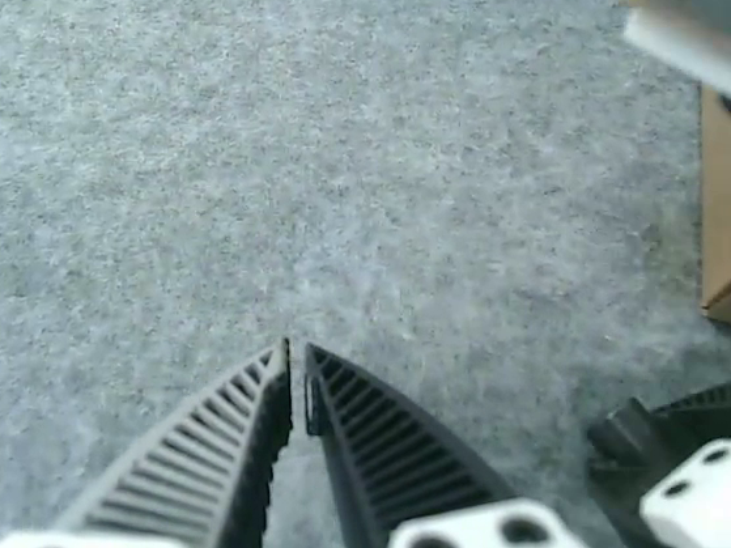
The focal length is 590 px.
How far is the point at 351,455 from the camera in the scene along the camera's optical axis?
96 millimetres

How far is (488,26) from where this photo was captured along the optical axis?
20.6 cm

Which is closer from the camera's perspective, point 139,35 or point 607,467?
point 607,467

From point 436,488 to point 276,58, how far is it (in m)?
0.162

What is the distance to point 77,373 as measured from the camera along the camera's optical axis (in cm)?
16.5

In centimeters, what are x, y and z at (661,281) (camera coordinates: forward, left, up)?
(17.7, -8.8, -0.2)

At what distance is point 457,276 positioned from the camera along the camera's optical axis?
0.175m

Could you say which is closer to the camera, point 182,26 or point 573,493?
point 573,493

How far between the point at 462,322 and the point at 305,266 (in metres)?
0.049

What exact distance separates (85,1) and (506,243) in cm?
17.4

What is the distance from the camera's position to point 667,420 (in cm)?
14.7

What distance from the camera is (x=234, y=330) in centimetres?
16.8

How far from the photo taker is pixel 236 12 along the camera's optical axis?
21.1 centimetres

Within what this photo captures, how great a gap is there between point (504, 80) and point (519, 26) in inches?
0.96

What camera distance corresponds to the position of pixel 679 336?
17.0 cm

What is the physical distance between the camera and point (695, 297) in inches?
6.91

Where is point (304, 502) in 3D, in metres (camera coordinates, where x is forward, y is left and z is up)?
(0.153, 0.016, -0.059)

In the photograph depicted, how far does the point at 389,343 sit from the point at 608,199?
0.084 m

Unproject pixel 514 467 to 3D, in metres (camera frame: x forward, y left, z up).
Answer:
(0.154, -0.038, -0.050)

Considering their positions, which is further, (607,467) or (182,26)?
(182,26)

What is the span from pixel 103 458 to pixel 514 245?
0.427ft
